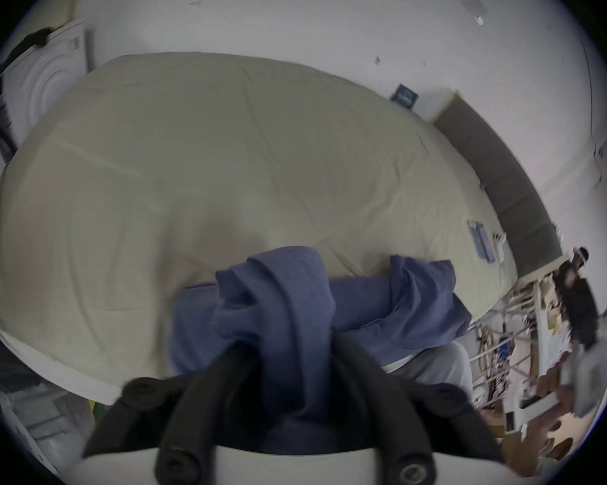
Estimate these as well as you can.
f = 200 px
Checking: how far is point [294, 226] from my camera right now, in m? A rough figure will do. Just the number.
0.27

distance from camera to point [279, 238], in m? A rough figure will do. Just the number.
0.25

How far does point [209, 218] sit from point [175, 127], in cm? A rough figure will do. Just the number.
21

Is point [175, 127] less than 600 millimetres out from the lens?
yep

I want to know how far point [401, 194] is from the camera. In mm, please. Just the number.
399

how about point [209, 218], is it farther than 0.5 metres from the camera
nope

